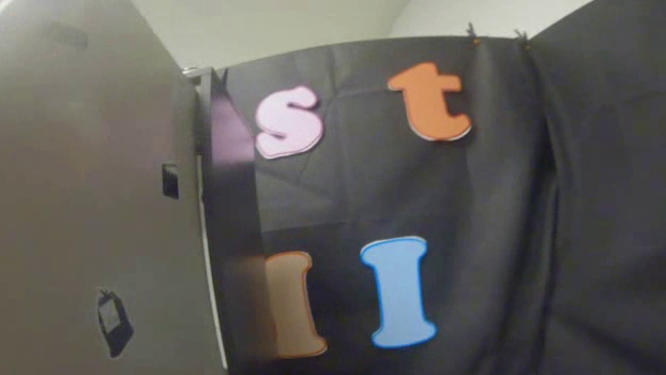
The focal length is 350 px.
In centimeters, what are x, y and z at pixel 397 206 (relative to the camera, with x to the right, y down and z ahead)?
(15.3, 4.7, 82.5)

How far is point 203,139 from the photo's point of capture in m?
0.426

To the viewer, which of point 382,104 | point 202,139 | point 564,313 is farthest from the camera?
point 382,104

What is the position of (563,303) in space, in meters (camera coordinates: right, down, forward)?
(0.543, 0.270, 0.648)

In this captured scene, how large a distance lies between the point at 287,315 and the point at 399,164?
507mm

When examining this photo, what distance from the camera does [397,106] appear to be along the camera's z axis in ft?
2.872

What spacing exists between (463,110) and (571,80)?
31.1 centimetres

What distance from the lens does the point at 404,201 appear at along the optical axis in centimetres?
82.5

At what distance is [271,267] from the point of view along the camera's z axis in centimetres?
83.3

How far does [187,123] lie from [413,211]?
0.572m

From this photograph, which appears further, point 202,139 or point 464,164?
point 464,164

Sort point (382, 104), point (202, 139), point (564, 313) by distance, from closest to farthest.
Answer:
point (202, 139) < point (564, 313) < point (382, 104)

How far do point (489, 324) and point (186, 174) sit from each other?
0.730 meters

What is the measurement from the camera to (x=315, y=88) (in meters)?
0.931

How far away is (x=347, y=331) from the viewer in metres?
0.780

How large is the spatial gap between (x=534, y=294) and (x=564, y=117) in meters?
0.503

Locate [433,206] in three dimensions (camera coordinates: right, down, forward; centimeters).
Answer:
(23.6, 4.3, 81.3)

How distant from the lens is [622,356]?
1.507 ft

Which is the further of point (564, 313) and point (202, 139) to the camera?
point (564, 313)

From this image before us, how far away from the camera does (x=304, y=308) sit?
801 millimetres

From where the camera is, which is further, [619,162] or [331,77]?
[331,77]

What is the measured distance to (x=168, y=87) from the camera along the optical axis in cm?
34.8

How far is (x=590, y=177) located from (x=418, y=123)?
0.435 m
